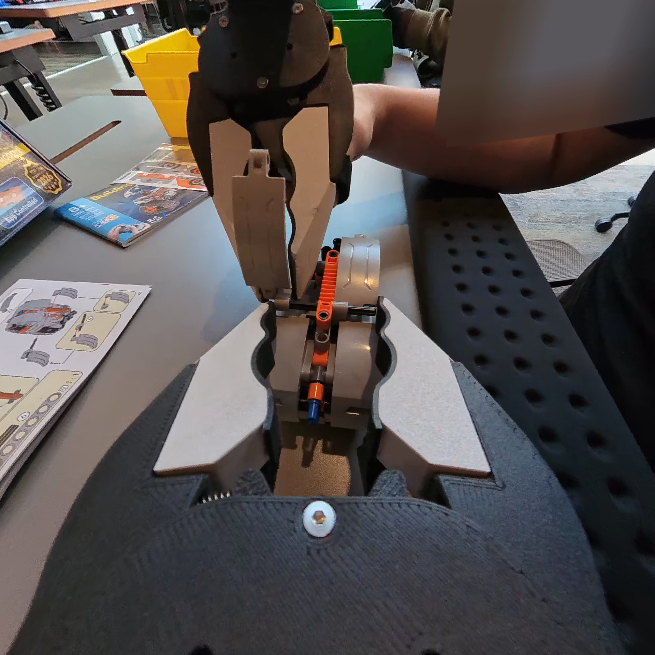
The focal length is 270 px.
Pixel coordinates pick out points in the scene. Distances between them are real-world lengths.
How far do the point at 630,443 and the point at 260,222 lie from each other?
0.710 feet

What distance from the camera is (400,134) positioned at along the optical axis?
23.9 centimetres

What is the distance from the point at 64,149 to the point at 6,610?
58.2 centimetres

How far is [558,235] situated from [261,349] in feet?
5.994

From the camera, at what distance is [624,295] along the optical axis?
0.625ft

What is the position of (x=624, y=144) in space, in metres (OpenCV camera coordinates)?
(0.259, -0.159, 0.240)

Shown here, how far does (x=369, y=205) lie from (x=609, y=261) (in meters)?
0.223

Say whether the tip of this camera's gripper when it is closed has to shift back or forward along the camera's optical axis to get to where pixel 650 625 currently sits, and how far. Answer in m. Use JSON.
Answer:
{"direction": "back", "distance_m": 0.050}

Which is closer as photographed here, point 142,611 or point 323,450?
point 142,611

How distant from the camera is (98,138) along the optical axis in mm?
459

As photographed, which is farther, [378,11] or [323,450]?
[378,11]

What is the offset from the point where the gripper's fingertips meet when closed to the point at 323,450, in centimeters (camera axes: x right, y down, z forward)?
(-0.2, 8.6, 0.8)

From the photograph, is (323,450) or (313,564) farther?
(323,450)

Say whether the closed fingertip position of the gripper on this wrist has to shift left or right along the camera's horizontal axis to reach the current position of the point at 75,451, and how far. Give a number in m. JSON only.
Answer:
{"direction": "left", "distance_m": 0.148}

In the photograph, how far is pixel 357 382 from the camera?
0.429 feet

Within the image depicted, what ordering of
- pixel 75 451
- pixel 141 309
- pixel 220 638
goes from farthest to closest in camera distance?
pixel 141 309 → pixel 75 451 → pixel 220 638

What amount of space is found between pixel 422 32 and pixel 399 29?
0.210ft

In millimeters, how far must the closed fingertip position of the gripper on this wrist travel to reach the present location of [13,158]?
360

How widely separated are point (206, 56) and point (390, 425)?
0.206 meters

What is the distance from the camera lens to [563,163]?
264 mm

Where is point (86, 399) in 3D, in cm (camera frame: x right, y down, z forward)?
(-15.9, 4.8, 18.2)

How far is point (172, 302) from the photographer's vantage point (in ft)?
0.767

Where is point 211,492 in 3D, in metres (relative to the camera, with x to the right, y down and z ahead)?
(-0.027, 0.038, 0.063)

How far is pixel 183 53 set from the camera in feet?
1.184

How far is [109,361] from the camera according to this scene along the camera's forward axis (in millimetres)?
199

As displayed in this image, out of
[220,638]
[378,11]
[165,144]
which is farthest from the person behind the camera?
[378,11]

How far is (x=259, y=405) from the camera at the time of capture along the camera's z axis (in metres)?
0.077
